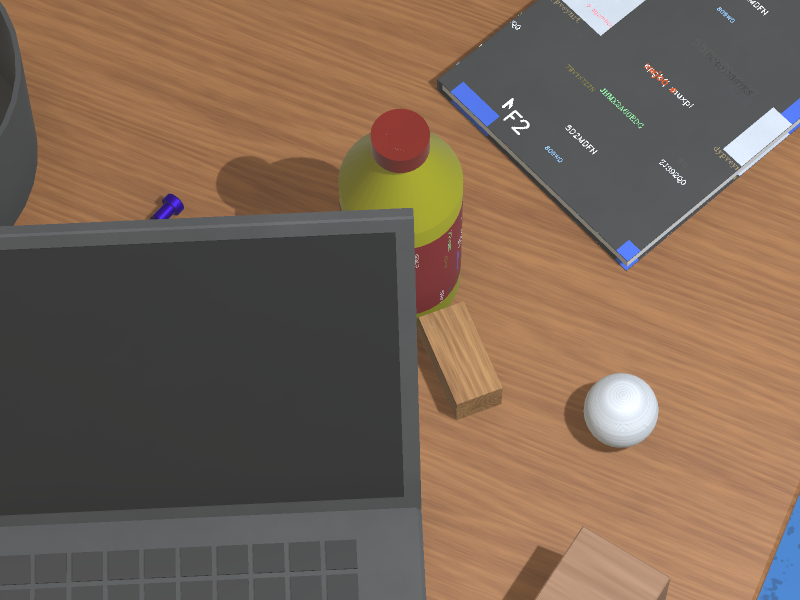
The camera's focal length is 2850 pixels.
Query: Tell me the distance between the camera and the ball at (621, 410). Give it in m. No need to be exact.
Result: Approx. 1.5 m
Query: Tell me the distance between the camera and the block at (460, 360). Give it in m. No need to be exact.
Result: Approx. 1.5 m
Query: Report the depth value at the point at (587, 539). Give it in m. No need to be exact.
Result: Approx. 1.5 m
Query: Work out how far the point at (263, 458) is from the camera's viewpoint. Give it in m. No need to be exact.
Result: Approx. 1.5 m
